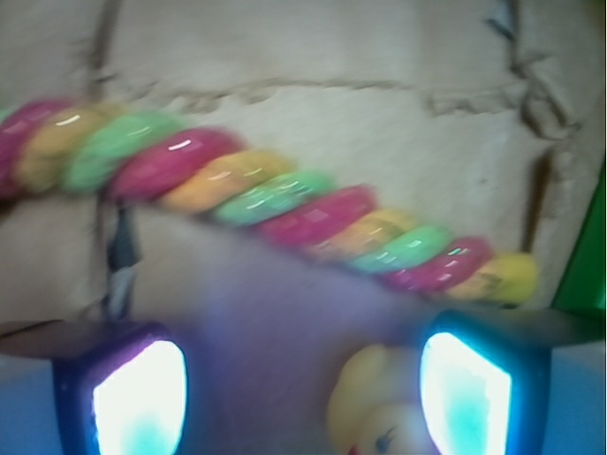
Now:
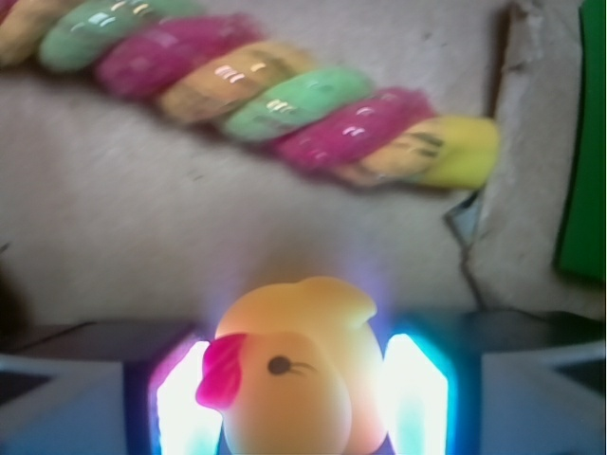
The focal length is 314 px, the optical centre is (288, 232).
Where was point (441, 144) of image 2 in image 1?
[500, 281]
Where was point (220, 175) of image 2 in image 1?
[326, 285]
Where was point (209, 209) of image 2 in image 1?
[316, 310]
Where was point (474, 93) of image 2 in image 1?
[516, 224]
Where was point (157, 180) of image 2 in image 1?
[278, 287]
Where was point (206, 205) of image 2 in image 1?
[314, 307]
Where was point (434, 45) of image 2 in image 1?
[488, 188]
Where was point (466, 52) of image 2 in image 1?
[511, 193]
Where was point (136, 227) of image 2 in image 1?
[259, 322]
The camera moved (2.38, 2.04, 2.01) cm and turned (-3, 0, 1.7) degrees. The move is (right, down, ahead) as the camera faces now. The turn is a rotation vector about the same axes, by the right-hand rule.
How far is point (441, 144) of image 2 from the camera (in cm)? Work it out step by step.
Match in image 1: (500, 281)
Lens distortion: too large to triangulate
Depth ≈ 5.2 cm
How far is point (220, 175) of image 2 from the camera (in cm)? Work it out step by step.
Match in image 1: (326, 285)
Lens distortion: small
With the camera's turn undone = (326, 285) rotated by (3, 0, -1.7) degrees = (327, 267)
Shift in x = 327 - 220 = 107 px
Pixels from centre = 327 - 288 = 39 px
Depth = (focal length × move right - pixels from centre × move ahead) / shift = (314 × 2.38 - 39 × 2.01) / 107 = (747.32 - 78.39) / 107 = 668.93 / 107 = 6.3 cm
